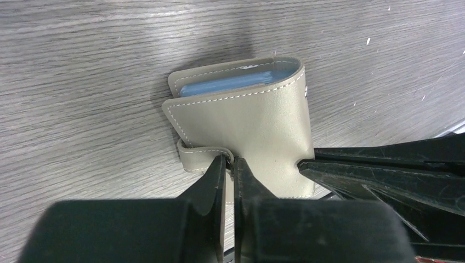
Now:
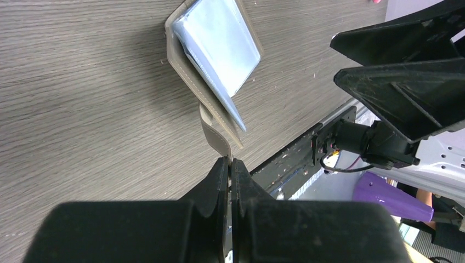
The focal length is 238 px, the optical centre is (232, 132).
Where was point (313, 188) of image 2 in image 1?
hidden
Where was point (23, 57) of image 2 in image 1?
[114, 81]
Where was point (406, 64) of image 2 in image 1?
moved
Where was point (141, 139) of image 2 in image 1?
hidden
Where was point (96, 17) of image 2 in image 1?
[200, 31]
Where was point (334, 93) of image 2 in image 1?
[437, 118]
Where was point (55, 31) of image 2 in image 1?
[152, 49]
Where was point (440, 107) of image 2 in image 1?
moved
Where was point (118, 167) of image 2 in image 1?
hidden
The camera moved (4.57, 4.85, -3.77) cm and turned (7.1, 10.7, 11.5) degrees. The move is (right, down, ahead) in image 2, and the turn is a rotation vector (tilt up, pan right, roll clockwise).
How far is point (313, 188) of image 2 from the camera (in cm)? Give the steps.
Same point in image 1: hidden, so can't triangulate
Depth ≈ 52.2 cm
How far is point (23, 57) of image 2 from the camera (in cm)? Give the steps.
Same point in image 1: (114, 81)
Lens distortion: small
With the camera's turn undone = (114, 81) rotated by (-7.1, -10.7, -11.5) degrees = (49, 139)
Parallax in y = 139 - 57 = 82 px
Pixels from centre = 139 - 132 = 7 px
Depth = (focal length · move down - pixels from centre · move ahead) / parallax = (238 · 4.85 - 7 · (-3.77)) / 82 = (1154.3 - (-26.39)) / 82 = 1180.69 / 82 = 14.4 cm
